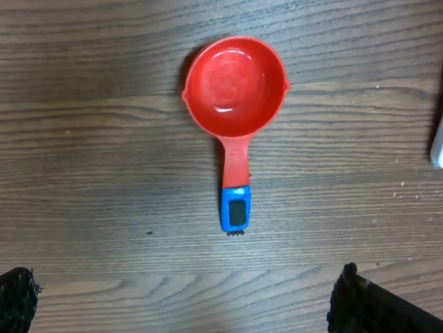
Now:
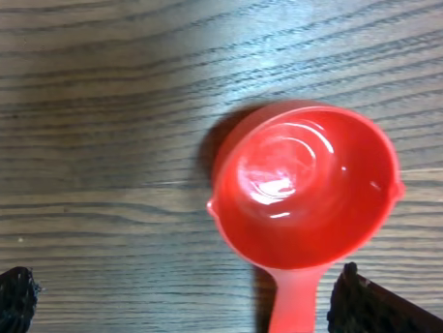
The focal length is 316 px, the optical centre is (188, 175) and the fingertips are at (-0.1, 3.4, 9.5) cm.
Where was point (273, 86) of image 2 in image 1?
[222, 30]
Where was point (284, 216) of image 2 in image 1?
[231, 110]
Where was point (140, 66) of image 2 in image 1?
[142, 17]
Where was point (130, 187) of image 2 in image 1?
[136, 95]
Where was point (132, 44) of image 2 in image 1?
[136, 3]
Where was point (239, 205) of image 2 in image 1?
[203, 102]
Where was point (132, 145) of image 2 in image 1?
[138, 68]
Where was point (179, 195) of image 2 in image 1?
[167, 100]
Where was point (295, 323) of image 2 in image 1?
[237, 178]
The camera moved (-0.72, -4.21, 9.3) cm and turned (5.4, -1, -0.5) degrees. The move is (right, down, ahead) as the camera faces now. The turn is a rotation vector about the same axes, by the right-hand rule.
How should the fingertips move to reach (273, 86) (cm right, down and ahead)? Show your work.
Match in image 1: (222, 30)
Lens distortion: small
With the camera's turn undone = (222, 30) rotated by (-5.4, 1, 0.5) degrees = (227, 65)
Parallax in x = 227 − 273 = -46 px
Pixels from centre = 227 − 188 = 39 px
Depth = (focal length × move right − pixels from centre × move ahead) ÷ parallax = (316 × (-0.72) − 39 × 9.3) ÷ (-46) = (-227.52 − 362.7) ÷ (-46) = -590.22 ÷ (-46) = 12.8 cm
Right of the camera = (x − centre x) × depth ÷ focal length = (273 − 188) × 12.8 ÷ 316 = 3.4 cm
Down from the camera = (y − centre y) × depth ÷ focal length = (86 − 175) × 12.8 ÷ 316 = -3.6 cm
Offset = (right, down, depth) − fingertips = (3.4, -3.6, 12.8) − (-0.1, 3.4, 9.5) = (3.5, -7.0, 3.3) cm
Would the fingertips close on that exact spot? no
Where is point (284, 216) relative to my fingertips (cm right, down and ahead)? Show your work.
Match in image 1: (231, 110)
Lens distortion: small
With the camera's turn undone = (231, 110) rotated by (-5.4, 1, 0.5) degrees = (236, 141)
Parallax in y = 141 − 216 = -75 px
Pixels from centre = 141 − 175 = -34 px
Depth = (focal length × move down − pixels from centre × move ahead) ÷ parallax = (316 × (-4.21) − (-34) × 9.3) ÷ (-75) = (-1330.36 − (-316.2)) ÷ (-75) = -1014.16 ÷ (-75) = 13.5 cm
Right of the camera = (x − centre x) × depth ÷ focal length = (284 − 188) × 13.5 ÷ 316 = 4.1 cm
Down from the camera = (y − centre y) × depth ÷ focal length = (216 − 175) × 13.5 ÷ 316 = 1.8 cm
Offset = (right, down, depth) − fingertips = (4.1, 1.8, 13.5) − (-0.1, 3.4, 9.5) = (4.2, -1.6, 4.0) cm
Would the fingertips close on that exact spot? no
